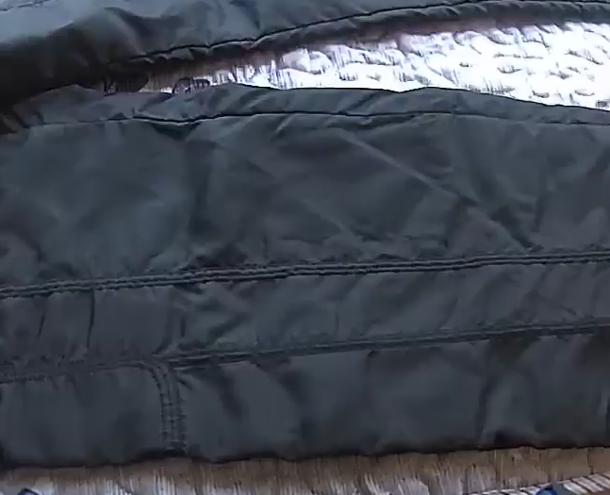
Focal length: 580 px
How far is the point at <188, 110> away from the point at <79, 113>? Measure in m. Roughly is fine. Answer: About 0.07 metres.
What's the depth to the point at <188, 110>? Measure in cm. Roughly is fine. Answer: About 32 centimetres.
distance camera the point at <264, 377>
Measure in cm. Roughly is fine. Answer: About 24 centimetres.
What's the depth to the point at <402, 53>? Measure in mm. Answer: About 356 millimetres.
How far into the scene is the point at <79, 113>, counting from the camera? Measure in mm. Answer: About 319 millimetres.
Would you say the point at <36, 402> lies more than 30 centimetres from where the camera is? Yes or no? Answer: No.
